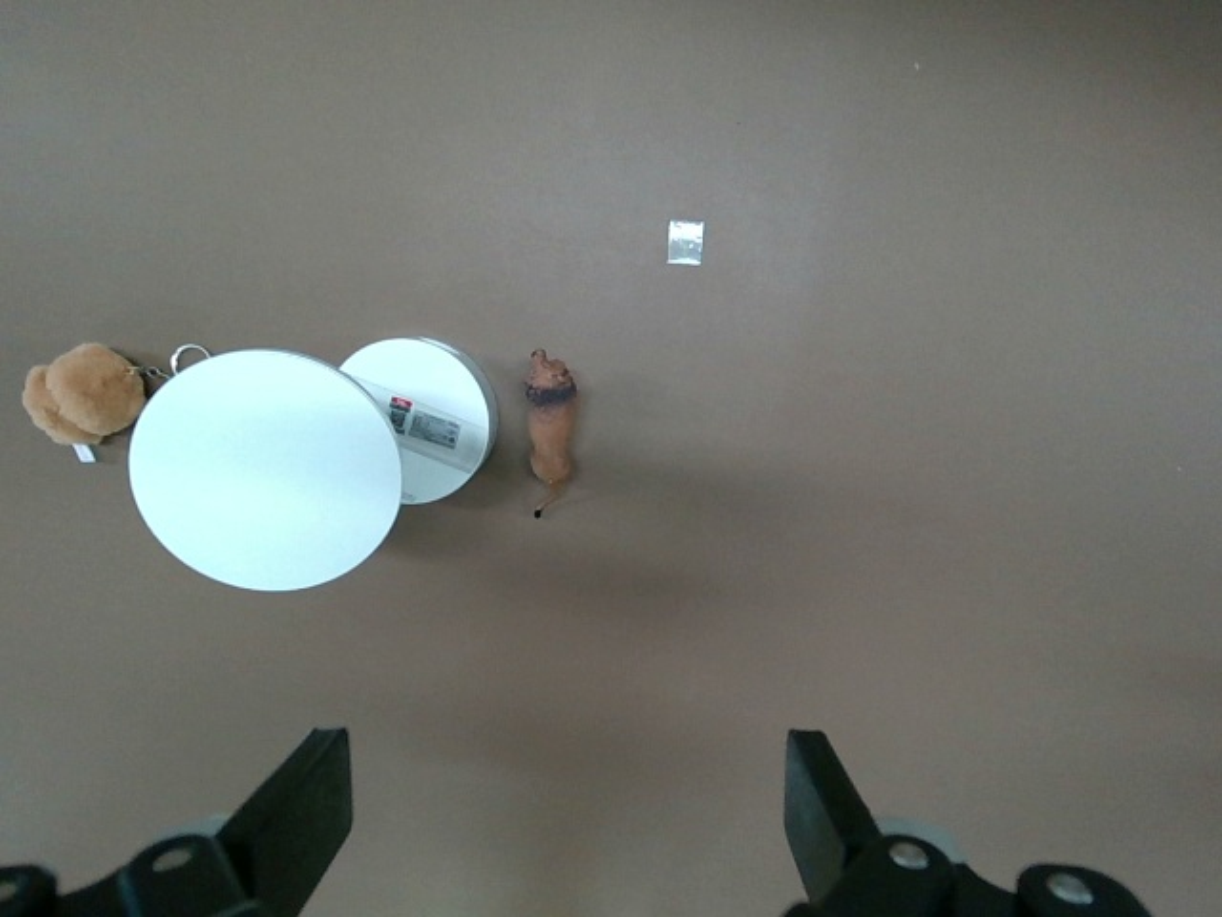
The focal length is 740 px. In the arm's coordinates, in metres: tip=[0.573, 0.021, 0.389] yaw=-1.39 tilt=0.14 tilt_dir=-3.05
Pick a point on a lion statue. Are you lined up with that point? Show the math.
Lion statue: pixel (550, 423)
Where the gripper would land: (609, 431)
Error right in the image: about -0.038 m
Error up in the image: about 0.016 m
Image right, in the arm's axes = (cos(yaw), sin(yaw)) = (cos(-1.39), sin(-1.39)) = (0.180, -0.984)
Image up, in the arm's axes = (-sin(yaw), cos(yaw)) = (0.984, 0.180)
Move = error right * image right + error up * image up = -0.038 * (0.180, -0.984) + 0.016 * (0.984, 0.180) = (0.009, 0.040) m
New position = tip + move = (0.573, 0.021) + (0.009, 0.040) = (0.582, 0.061) m
Length of the move = sqrt(0.009^2 + 0.040^2) = 0.041 m
Lined up (within 0.02 m)? 0.041 >= 0.02, so no
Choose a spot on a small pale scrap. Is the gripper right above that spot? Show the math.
Small pale scrap: pixel (686, 241)
Where the gripper would land: (609, 431)
Error right in the image: about 0.058 m
Error up in the image: about 0.136 m
Image right, in the arm's axes = (cos(yaw), sin(yaw)) = (cos(-1.39), sin(-1.39)) = (0.180, -0.984)
Image up, in the arm's axes = (-sin(yaw), cos(yaw)) = (0.984, 0.180)
Move = error right * image right + error up * image up = 0.058 * (0.180, -0.984) + 0.136 * (0.984, 0.180) = (0.144, -0.033) m
New position = tip + move = (0.573, 0.021) + (0.144, -0.033) = (0.717, -0.012) m
Length of the move = sqrt(0.144^2 + (-0.033)^2) = 0.148 m
Lined up (within 0.02 m)? 0.148 >= 0.02, so no
